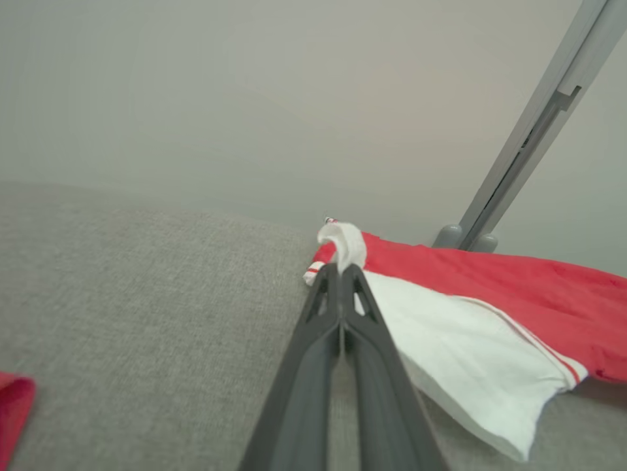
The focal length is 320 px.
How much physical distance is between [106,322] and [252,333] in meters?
0.070

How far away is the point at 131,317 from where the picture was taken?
168mm

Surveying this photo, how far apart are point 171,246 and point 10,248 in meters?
0.086

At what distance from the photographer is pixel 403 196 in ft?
1.832

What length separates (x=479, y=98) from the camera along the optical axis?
0.449m

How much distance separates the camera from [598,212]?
0.516 meters

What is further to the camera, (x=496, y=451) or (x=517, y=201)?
(x=517, y=201)

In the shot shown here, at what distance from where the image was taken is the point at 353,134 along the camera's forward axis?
0.508 m

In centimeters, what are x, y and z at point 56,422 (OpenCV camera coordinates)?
(-9.7, 7.1, 12.3)

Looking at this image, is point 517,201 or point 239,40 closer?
point 239,40

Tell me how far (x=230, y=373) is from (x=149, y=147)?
524 millimetres

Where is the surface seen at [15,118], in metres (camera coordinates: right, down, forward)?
(-0.494, -0.194, 0.569)

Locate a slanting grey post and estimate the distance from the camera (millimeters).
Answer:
(537, 124), 462 millimeters

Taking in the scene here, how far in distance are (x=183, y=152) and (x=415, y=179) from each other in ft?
1.293

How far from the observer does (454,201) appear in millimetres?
550

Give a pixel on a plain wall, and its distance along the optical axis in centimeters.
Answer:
(191,98), 51.2 centimeters

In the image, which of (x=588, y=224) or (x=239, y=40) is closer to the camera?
(x=239, y=40)

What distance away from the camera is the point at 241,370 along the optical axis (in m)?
0.152

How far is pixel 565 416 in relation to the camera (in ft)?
0.499
